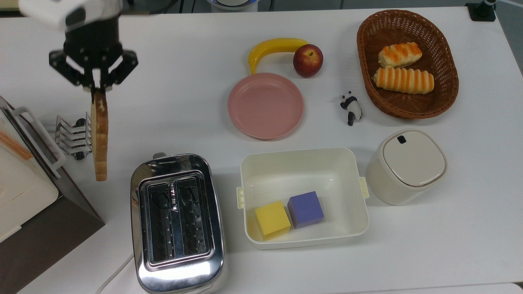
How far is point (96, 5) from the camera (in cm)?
46.8
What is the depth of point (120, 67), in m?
0.60
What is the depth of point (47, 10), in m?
0.43
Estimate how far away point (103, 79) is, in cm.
60.0
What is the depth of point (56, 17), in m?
0.43
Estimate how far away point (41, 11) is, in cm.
43.4
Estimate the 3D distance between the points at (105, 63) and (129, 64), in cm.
3.8
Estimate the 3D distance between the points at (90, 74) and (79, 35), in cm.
8.4
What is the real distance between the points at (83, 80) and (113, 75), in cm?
4.8
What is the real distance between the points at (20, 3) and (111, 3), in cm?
10.4
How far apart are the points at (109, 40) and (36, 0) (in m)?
0.11
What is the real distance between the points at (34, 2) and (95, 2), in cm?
6.8
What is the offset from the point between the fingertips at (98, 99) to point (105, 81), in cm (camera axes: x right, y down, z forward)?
2.9, -2.5, -3.9
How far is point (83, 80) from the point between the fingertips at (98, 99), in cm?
5.4
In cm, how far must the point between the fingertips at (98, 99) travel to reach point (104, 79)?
5.6
